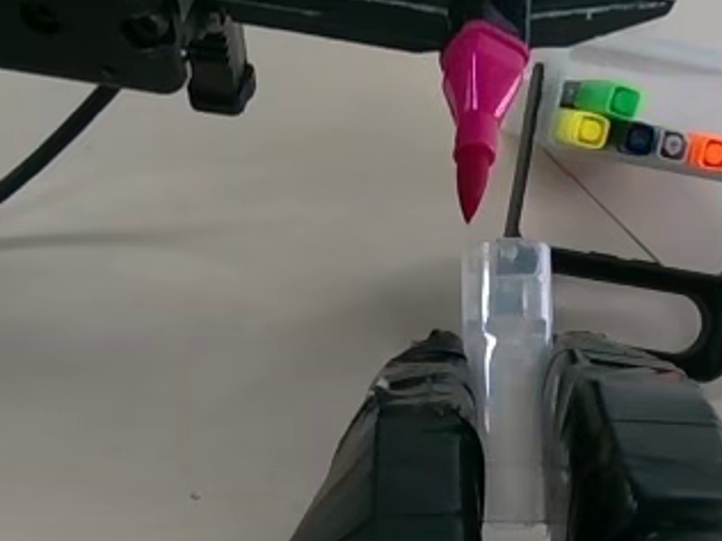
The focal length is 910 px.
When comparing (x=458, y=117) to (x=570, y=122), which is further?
(x=570, y=122)

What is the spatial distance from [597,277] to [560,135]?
53 mm

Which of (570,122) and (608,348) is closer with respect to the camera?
(608,348)

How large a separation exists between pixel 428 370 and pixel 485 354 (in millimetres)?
10

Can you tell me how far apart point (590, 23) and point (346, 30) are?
0.042m

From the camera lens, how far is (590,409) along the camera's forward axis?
0.076 metres

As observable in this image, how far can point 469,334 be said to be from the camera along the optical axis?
10.2cm

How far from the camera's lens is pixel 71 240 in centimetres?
29.4

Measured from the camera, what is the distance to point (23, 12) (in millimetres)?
132

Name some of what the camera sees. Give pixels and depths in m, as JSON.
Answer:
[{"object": "pen holder", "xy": [679, 131], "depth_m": 0.272}]

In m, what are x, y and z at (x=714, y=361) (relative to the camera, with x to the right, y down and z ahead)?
(0.117, 0.030, 0.289)

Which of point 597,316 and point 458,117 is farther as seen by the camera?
point 597,316

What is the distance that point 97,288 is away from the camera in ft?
0.922

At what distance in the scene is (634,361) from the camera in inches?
3.45

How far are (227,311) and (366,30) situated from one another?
0.495 ft

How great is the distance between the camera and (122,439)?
24.2 centimetres

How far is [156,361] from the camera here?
0.862ft

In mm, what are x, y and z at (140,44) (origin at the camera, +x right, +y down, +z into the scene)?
(-33, -34, 137)
